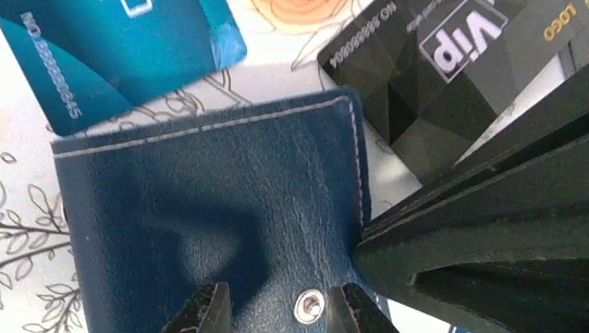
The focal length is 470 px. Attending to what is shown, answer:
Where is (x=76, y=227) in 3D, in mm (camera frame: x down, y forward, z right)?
(13, 101, -47)

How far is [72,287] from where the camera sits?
119mm

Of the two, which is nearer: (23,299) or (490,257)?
(490,257)

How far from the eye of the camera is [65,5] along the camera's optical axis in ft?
0.363

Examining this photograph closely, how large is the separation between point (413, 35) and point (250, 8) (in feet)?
0.164

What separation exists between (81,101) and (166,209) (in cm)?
3.6

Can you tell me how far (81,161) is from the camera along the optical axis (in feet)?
0.324

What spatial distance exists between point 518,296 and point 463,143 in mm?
52

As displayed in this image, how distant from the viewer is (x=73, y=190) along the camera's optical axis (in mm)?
99

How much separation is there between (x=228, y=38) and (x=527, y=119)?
2.96 inches

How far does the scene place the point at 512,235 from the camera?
0.086 metres

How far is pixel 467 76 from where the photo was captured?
0.147m

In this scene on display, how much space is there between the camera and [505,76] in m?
0.151

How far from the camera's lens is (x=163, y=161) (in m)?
0.104

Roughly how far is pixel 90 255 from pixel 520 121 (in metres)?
0.098

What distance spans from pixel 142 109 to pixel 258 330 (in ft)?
0.205

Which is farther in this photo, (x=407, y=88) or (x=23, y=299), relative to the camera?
(x=407, y=88)

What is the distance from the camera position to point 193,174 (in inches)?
4.22

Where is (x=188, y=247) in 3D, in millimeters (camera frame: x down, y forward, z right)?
(18, 108, -24)

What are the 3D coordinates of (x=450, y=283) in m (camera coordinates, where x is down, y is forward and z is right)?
(0.028, 0.117, 0.037)

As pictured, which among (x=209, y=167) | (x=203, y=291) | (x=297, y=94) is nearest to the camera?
(x=203, y=291)

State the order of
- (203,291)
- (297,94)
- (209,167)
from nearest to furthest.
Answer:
(203,291) → (209,167) → (297,94)
